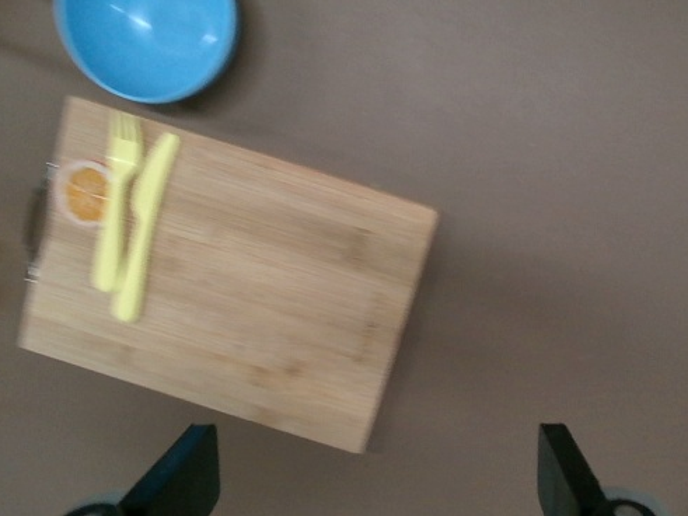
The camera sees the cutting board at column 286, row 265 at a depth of 47 cm.
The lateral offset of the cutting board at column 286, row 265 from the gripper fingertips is 10 cm left.
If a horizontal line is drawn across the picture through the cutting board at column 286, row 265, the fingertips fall below it.
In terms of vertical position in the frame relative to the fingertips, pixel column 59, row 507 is further down.
